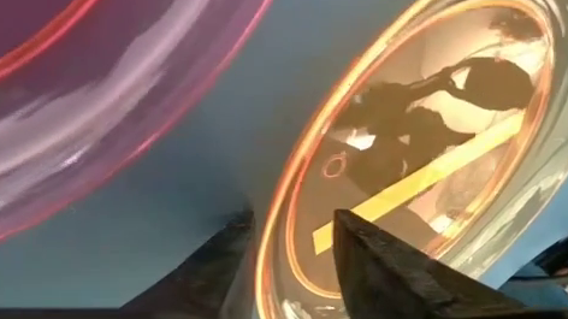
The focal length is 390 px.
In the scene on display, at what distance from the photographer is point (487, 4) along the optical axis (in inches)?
3.99

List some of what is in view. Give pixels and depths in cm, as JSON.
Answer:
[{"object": "pink translucent plate", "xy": [49, 75], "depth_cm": 5.8}, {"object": "orange translucent plate", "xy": [435, 133], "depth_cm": 11.9}]

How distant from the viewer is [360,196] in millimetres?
117

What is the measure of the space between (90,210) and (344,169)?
0.209 ft

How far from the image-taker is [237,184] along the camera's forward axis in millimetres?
91

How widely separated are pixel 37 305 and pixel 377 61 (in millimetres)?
93

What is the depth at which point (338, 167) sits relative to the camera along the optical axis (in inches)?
4.16

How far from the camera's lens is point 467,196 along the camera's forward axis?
14.9 centimetres

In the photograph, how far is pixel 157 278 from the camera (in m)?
0.094

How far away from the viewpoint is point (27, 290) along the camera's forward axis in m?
0.077

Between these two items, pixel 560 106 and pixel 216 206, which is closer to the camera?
pixel 216 206

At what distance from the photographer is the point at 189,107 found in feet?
0.243

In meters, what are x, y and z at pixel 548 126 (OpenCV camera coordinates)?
(0.099, -0.012, 0.152)

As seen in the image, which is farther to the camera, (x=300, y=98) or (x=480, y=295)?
(x=300, y=98)

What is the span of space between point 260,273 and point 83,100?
6.9cm

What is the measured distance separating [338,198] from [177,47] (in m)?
0.064

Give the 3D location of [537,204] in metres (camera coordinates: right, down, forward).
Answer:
(0.110, 0.020, 0.177)

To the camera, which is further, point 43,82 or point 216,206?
point 216,206
